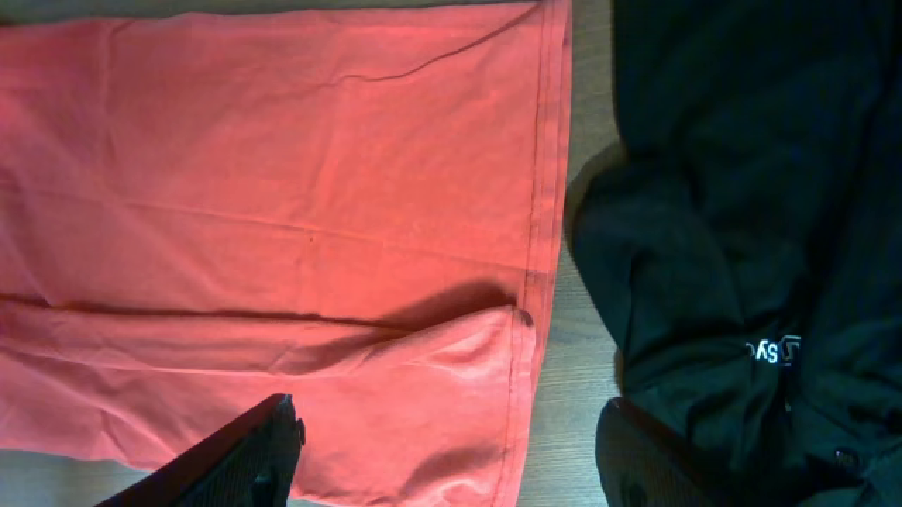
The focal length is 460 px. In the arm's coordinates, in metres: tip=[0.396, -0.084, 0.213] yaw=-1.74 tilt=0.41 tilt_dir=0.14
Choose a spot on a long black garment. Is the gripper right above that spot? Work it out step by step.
Long black garment: pixel (737, 231)
Going straight down, the gripper lands at: (489, 291)
Gap right in the picture ≈ 0.148 m
Gap up in the picture ≈ 0.043 m
Picture right, in the arm's axes = (cos(yaw), sin(yaw)) = (cos(-1.74), sin(-1.74)) = (-0.168, -0.986)
Picture up, in the arm's axes = (-sin(yaw), cos(yaw)) = (0.986, -0.168)
Move = gap right × picture right + gap up × picture up = 0.148 × (-0.168, -0.986) + 0.043 × (0.986, -0.168) = (0.018, -0.153) m
New position = tip + move = (0.396, -0.084) + (0.018, -0.153) = (0.414, -0.237) m
Distance to move = √(0.018² + (-0.153)²) = 0.154 m
Lined up (within 0.02 m)? 0.154 ≥ 0.02, so no
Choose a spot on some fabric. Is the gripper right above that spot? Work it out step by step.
Fabric: pixel (283, 173)
Going straight down, the gripper lands at: (489, 291)
Gap right in the picture ≈ -0.149 m
Gap up in the picture ≈ 0.081 m
Picture right, in the arm's axes = (cos(yaw), sin(yaw)) = (cos(-1.74), sin(-1.74)) = (-0.168, -0.986)
Picture up, in the arm's axes = (-sin(yaw), cos(yaw)) = (0.986, -0.168)
Move = gap right × picture right + gap up × picture up = -0.149 × (-0.168, -0.986) + 0.081 × (0.986, -0.168) = (0.105, 0.133) m
New position = tip + move = (0.396, -0.084) + (0.105, 0.133) = (0.501, 0.049) m
Distance to move = √(0.105² + 0.133²) = 0.169 m
Lined up (within 0.02 m)? 0.169 ≥ 0.02, so no
